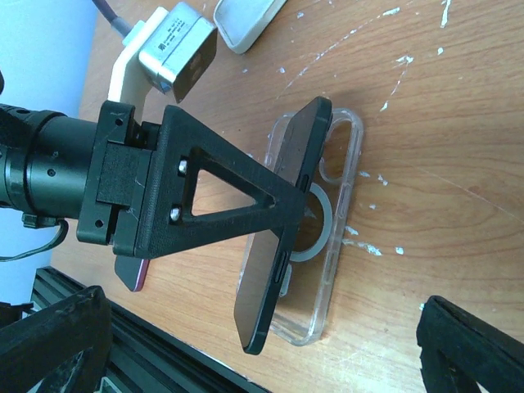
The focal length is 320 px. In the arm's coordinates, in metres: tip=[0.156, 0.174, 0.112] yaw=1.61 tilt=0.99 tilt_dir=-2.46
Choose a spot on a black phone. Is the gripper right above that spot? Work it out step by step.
Black phone: at (299, 157)
Going straight down, the gripper lands at: (403, 290)
Gap right in the picture ≈ -0.032 m
Gap up in the picture ≈ 0.072 m
Picture right, in the arm's axes = (cos(yaw), sin(yaw)) = (cos(1.61), sin(1.61)) = (-0.039, 0.999)
Picture up, in the arm's axes = (-sin(yaw), cos(yaw)) = (-0.999, -0.039)
Move = gap right × picture right + gap up × picture up = -0.032 × (-0.039, 0.999) + 0.072 × (-0.999, -0.039) = (-0.071, -0.035) m
New position = tip + move = (0.156, 0.174) + (-0.071, -0.035) = (0.085, 0.139) m
Length of the move = √((-0.071)² + (-0.035)²) = 0.079 m
Lined up (within 0.02 m)? 0.079 ≥ 0.02, so no
